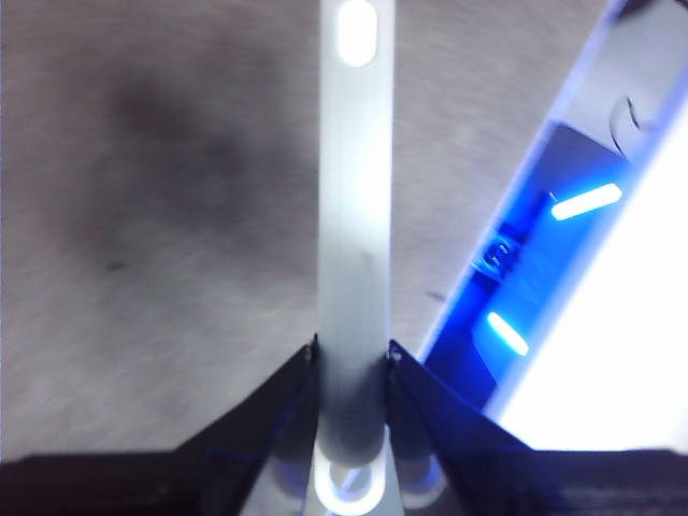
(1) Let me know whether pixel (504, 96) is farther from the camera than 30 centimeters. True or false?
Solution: false
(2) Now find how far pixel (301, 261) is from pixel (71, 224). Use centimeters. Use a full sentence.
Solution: Between pixel (71, 224) and pixel (301, 261), the distance is 11.5 centimeters.
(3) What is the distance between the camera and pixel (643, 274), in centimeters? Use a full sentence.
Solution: Pixel (643, 274) has a depth from the camera of 23.9 centimeters.
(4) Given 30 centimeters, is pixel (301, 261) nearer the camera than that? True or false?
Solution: true
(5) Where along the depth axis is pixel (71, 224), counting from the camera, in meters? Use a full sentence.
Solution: Looking through the camera, pixel (71, 224) is about 0.243 meters away.
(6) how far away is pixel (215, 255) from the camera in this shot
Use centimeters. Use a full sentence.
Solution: Pixel (215, 255) is at a depth of 24.2 centimeters.
